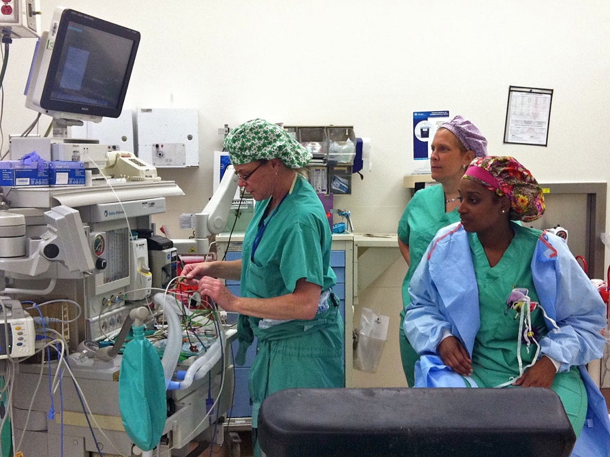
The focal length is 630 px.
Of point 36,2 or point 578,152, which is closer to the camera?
point 36,2

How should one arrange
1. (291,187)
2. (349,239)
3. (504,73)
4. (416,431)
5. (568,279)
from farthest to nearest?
(504,73)
(349,239)
(291,187)
(568,279)
(416,431)

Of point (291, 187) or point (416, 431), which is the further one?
point (291, 187)

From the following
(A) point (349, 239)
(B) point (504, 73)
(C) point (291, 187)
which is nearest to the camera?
(C) point (291, 187)

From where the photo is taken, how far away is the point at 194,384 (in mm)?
1969

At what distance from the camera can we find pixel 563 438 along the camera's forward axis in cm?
80

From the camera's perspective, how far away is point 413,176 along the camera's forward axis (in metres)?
3.70

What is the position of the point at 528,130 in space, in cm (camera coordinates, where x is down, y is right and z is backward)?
(-60, 136, -387)

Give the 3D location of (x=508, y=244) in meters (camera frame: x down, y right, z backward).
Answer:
(0.04, 0.56, -1.75)

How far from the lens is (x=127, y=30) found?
2.17 metres

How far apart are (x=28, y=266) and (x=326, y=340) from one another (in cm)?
93

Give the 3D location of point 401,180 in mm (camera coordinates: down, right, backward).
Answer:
(-294, 583, -3859)

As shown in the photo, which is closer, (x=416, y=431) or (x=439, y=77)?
(x=416, y=431)

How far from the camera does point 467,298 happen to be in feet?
5.47

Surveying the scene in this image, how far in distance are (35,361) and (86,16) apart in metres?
1.07

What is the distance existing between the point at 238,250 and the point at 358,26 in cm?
155

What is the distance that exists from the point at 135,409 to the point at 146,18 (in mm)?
2676

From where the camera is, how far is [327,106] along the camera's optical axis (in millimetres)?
3790

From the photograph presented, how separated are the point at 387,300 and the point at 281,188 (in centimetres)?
203

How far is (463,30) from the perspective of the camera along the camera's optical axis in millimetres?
3793

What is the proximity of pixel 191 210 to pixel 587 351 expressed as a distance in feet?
8.58

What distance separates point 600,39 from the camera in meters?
3.84

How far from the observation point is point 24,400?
1.87 metres
